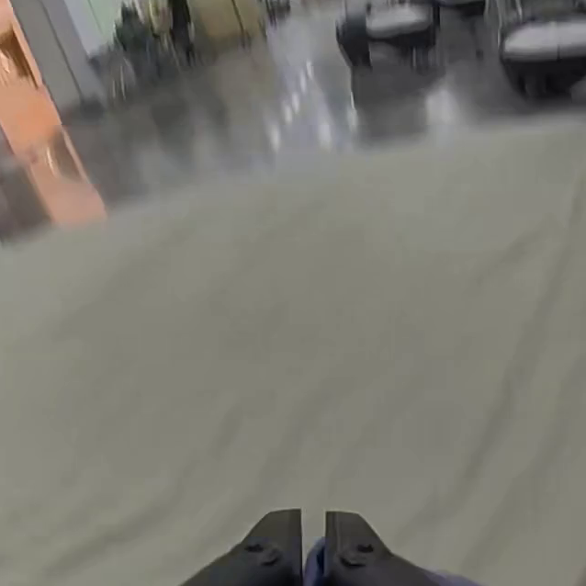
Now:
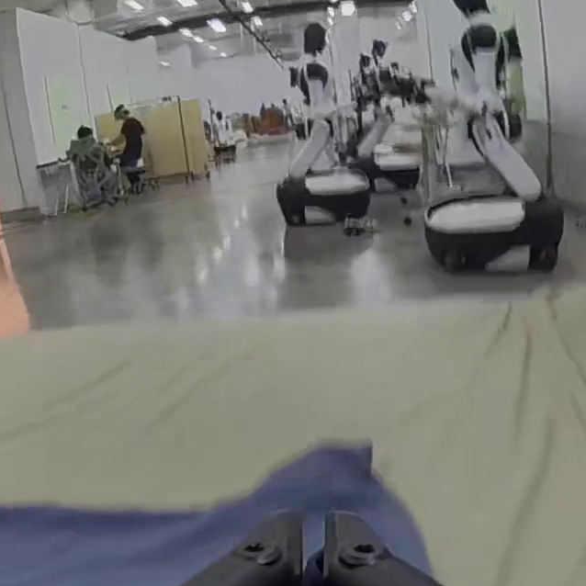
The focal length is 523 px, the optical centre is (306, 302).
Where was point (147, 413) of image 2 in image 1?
[211, 282]
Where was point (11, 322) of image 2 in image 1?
[87, 214]
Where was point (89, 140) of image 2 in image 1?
[134, 20]
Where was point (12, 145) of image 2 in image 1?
[57, 41]
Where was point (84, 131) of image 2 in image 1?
[128, 13]
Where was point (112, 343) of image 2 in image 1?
[171, 211]
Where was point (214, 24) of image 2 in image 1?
out of view
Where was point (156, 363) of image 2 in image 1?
[219, 225]
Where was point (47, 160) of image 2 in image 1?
[95, 49]
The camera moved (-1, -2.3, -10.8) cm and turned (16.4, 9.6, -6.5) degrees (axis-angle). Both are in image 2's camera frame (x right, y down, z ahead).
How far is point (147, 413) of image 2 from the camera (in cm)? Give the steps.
In image 1: (211, 282)
Lens distortion: too large to triangulate
Depth by eye ~ 76.8 cm
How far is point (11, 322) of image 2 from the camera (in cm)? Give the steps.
In image 1: (87, 214)
Lens distortion: too large to triangulate
Depth by eye ~ 283.4 cm
